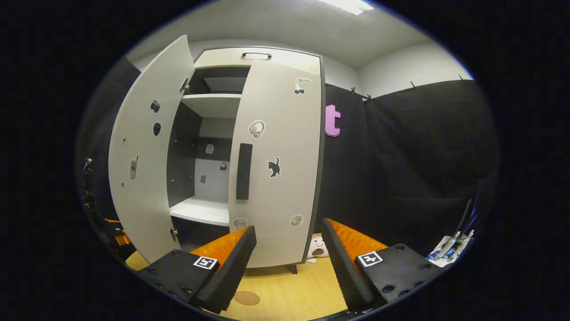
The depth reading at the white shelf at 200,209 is 43cm.
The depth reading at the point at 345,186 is 103cm.
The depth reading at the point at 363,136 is 108cm.
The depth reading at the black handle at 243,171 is 32cm.
